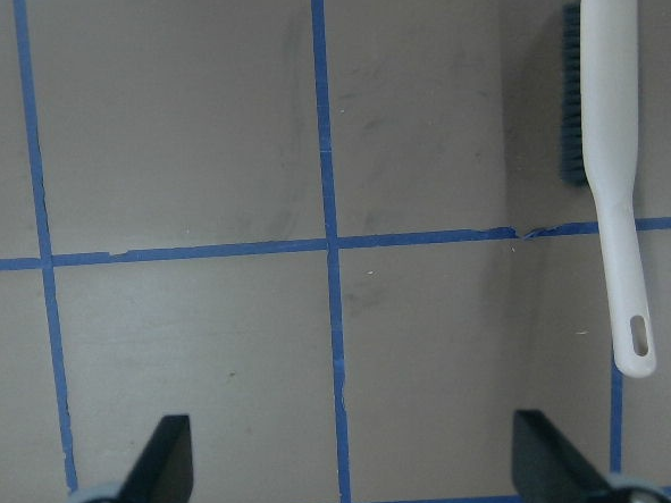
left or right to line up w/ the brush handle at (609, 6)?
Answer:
right
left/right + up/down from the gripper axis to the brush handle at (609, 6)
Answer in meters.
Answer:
0.198 metres to the right; 0.199 metres up
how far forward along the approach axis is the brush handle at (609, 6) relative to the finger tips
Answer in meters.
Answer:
0.226 metres
